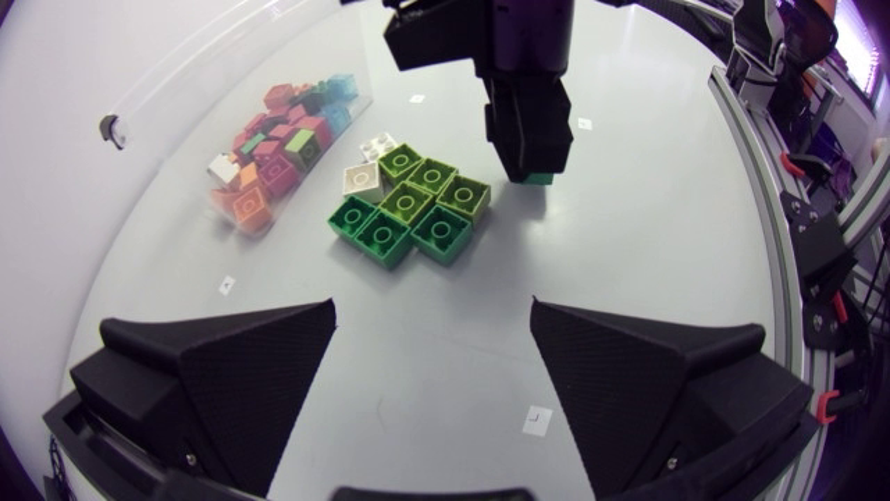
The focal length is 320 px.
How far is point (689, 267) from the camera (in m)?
0.19
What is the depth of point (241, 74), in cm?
18.7
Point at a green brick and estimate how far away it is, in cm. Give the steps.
Position in the image: (442, 231)
Edge pixels: (424, 218), (460, 249)
Size in pixels = sqrt((460 - 424)**2 + (249 - 218)**2) = 48 px
Physical size ~ 3.6 cm
Depth = focal length * physical size / size in pixels = 320 * 3.6 / 48 = 24.0 cm
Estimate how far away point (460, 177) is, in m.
0.24
